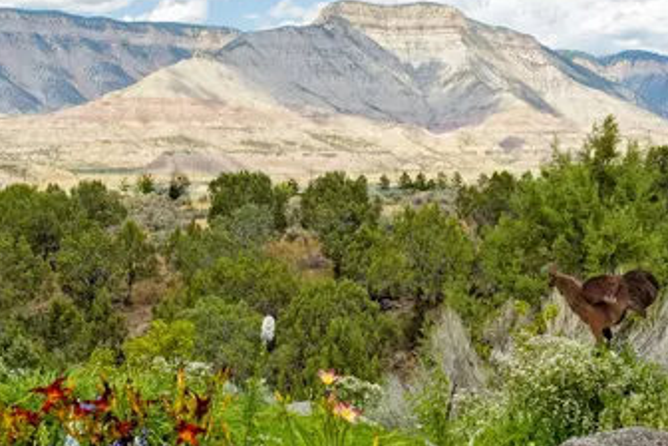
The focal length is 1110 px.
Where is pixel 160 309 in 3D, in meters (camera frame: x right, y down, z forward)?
(-5.02, 2.51, 32.26)

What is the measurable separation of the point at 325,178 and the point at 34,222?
13.2 m

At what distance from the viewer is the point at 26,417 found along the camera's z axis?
4490 mm

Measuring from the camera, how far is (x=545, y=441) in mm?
7350

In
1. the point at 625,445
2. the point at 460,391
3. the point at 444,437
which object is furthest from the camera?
the point at 460,391

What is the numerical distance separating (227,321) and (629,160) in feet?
34.9

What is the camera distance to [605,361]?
768 cm

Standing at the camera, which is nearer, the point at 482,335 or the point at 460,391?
the point at 460,391

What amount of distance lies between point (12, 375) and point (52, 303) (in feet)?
82.8

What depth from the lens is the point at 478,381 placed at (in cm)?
1098

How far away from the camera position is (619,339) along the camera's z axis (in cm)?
1011

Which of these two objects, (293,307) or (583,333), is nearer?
(583,333)

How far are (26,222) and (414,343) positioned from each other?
15.7m

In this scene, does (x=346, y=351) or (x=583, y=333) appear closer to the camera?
(x=583, y=333)

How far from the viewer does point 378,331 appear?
98.8 ft

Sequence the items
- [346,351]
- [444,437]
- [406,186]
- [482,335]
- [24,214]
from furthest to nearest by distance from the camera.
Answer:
[406,186] → [24,214] → [346,351] → [482,335] → [444,437]

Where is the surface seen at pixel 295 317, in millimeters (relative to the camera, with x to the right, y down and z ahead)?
(-1018, 2488, 29243)

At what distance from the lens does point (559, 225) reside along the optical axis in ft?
72.1

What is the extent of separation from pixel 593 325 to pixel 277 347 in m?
20.6

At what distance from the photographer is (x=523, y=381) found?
760cm

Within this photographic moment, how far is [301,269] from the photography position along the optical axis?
4285cm

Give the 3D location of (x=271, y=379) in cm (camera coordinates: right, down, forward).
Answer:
(-166, 414, 2940)

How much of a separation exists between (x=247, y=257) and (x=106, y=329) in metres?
4.70
